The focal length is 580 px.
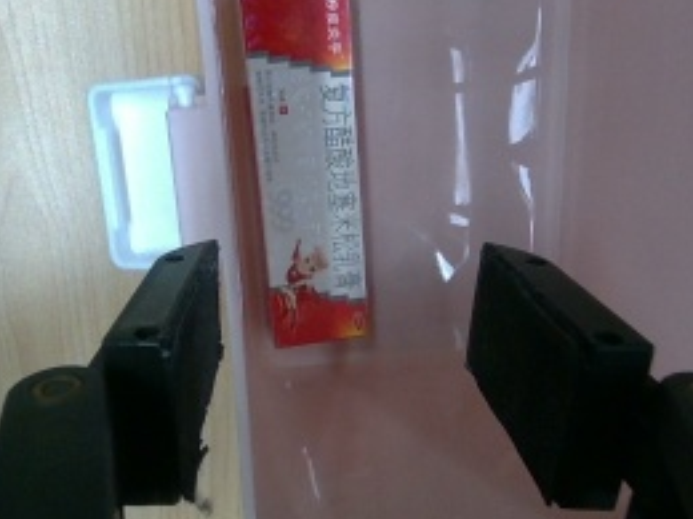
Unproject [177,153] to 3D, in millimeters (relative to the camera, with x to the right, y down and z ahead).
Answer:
(-35, -22, 116)

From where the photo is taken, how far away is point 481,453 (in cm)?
20.4

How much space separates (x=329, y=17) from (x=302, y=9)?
0.010 metres

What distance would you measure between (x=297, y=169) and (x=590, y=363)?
16.4cm

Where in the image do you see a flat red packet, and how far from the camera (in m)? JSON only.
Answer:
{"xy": [307, 158], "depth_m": 0.223}

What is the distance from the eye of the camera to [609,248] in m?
0.248

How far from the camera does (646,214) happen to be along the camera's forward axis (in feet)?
0.745

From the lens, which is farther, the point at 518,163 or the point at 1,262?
the point at 518,163

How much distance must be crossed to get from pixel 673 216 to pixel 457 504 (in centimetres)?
12.5

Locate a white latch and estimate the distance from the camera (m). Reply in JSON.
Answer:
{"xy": [139, 171], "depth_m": 0.137}

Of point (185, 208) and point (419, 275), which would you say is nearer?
point (185, 208)

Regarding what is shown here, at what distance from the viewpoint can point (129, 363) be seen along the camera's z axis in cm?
6.9

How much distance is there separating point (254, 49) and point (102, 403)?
17.6 centimetres

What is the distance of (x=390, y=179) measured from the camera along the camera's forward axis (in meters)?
0.256

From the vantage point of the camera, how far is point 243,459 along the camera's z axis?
131 millimetres

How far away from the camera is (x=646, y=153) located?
22.4 cm

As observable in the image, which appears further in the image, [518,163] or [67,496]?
[518,163]

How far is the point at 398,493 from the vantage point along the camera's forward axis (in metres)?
0.184

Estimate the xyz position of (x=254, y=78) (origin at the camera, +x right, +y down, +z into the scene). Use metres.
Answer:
(-0.035, -0.067, 0.213)
